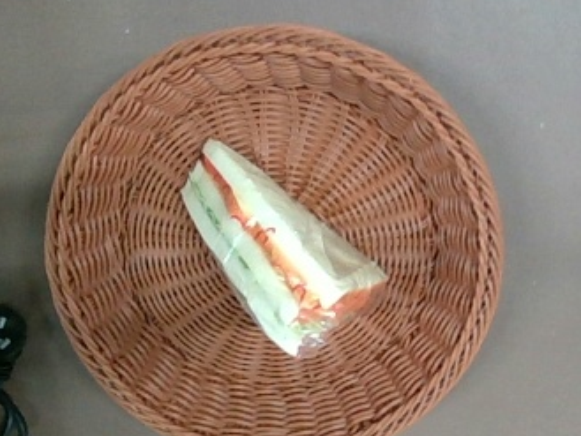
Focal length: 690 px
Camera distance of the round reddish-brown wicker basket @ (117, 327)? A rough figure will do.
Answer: ~49 cm.
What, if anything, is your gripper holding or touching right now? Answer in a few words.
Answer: Nothing that can be seen
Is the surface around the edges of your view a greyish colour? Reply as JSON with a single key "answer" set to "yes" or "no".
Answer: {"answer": "yes"}
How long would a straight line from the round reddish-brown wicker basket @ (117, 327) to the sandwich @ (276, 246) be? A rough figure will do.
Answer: ~16 cm.
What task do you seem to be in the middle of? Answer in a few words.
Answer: Probably picking or placing a sandwich
